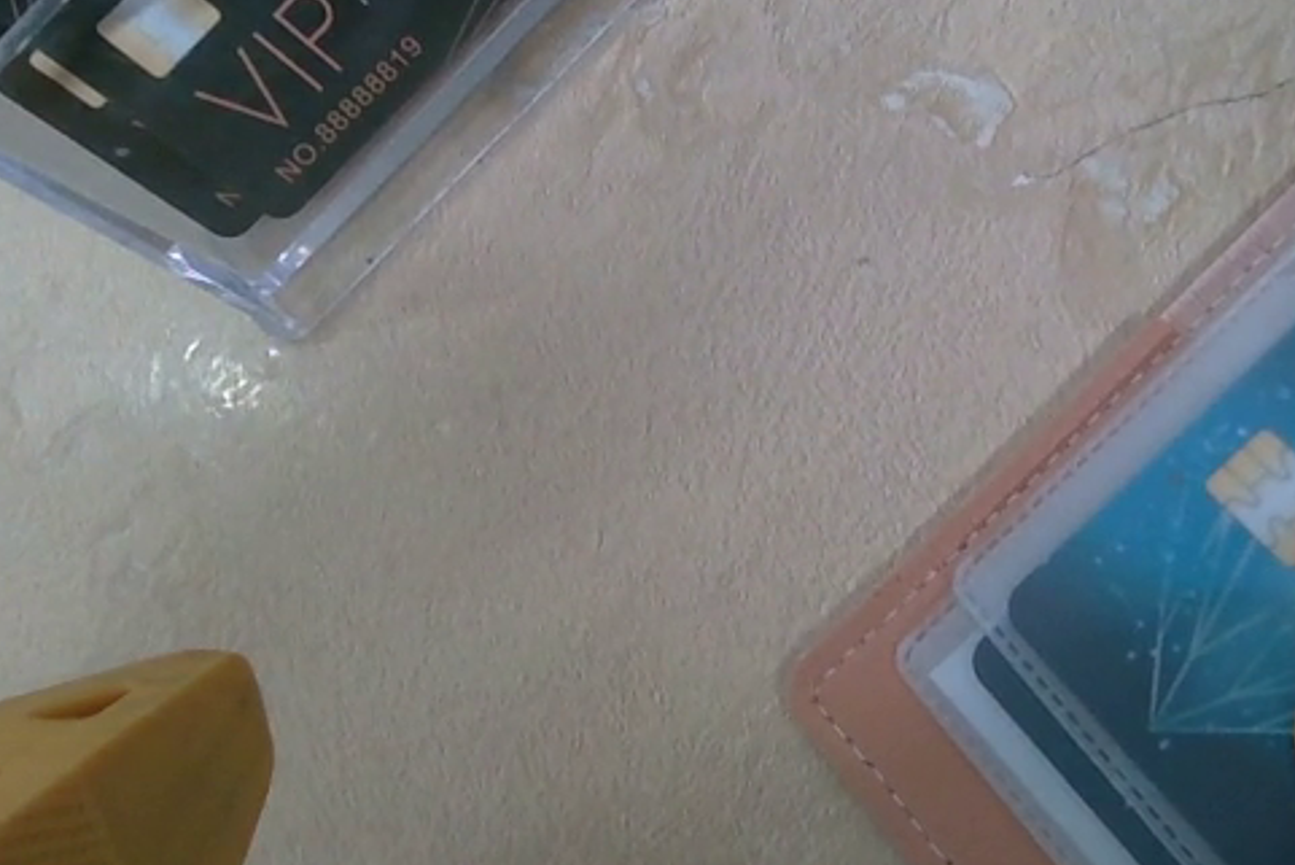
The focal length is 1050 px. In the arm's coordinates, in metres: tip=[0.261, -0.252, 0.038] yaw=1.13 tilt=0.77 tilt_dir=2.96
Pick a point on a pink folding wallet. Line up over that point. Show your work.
Pink folding wallet: at (884, 726)
Spot straight below the gripper: (824, 669)
Offset right in the picture ≈ 0.006 m
Offset up in the picture ≈ -0.006 m
Picture right, in the arm's axes = (cos(yaw), sin(yaw)) = (cos(1.13), sin(1.13)) = (0.427, 0.904)
Picture up, in the arm's axes = (-sin(yaw), cos(yaw)) = (-0.904, 0.427)
Move = offset right × picture right + offset up × picture up = 0.006 × (0.427, 0.904) + (-0.006) × (-0.904, 0.427) = (0.008, 0.003) m
New position = tip + move = (0.261, -0.252) + (0.008, 0.003) = (0.269, -0.249) m
Distance to move = √(0.008² + 0.003²) = 0.009 m
Lined up to begin with (within 0.02 m)? 0.009 < 0.02, so yes
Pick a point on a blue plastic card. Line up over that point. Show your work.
Blue plastic card: at (1207, 580)
Spot straight below the gripper: (824, 669)
Offset right in the picture ≈ 0.040 m
Offset up in the picture ≈ 0.009 m
Picture right, in the arm's axes = (cos(yaw), sin(yaw)) = (cos(1.13), sin(1.13)) = (0.427, 0.904)
Picture up, in the arm's axes = (-sin(yaw), cos(yaw)) = (-0.904, 0.427)
Move = offset right × picture right + offset up × picture up = 0.040 × (0.427, 0.904) + 0.009 × (-0.904, 0.427) = (0.009, 0.040) m
New position = tip + move = (0.261, -0.252) + (0.009, 0.040) = (0.270, -0.212) m
Distance to move = √(0.009² + 0.040²) = 0.041 m
Lined up to begin with (within 0.02 m)? 0.041 ≥ 0.02, so no
